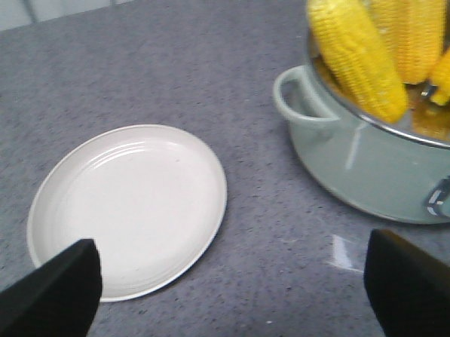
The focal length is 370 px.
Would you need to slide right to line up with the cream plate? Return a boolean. False
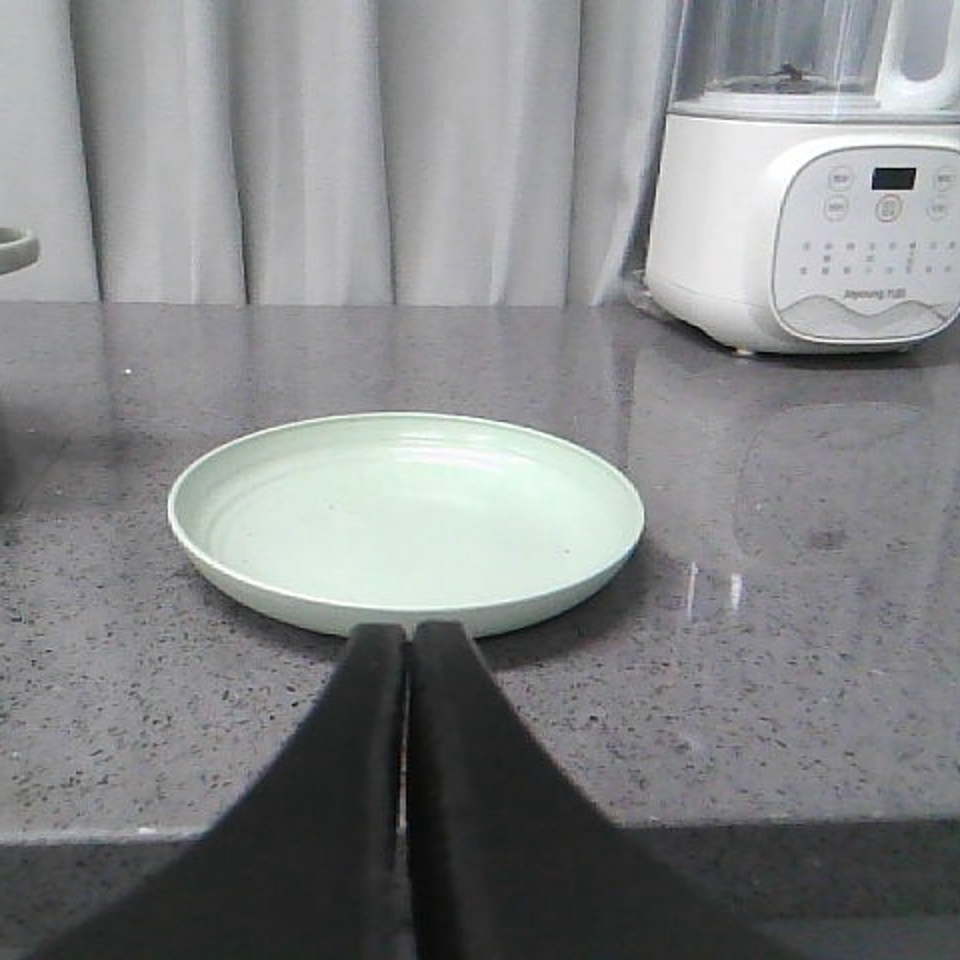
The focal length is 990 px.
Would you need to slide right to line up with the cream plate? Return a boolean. False
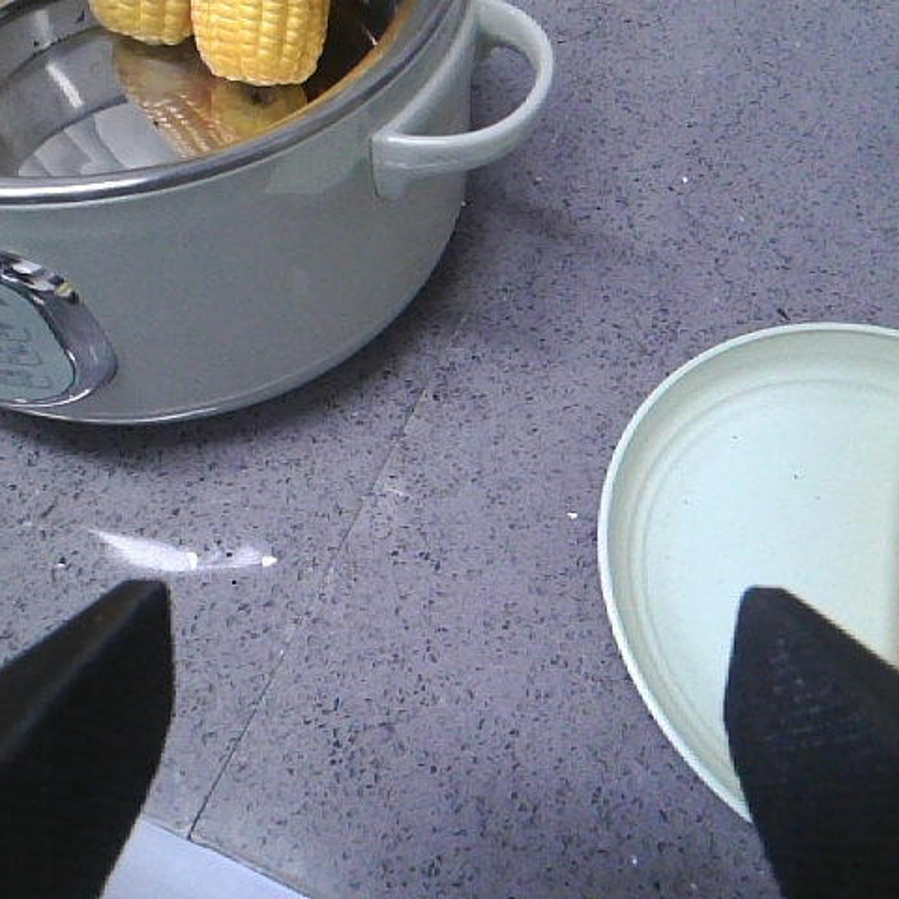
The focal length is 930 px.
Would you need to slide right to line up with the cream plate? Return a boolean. True
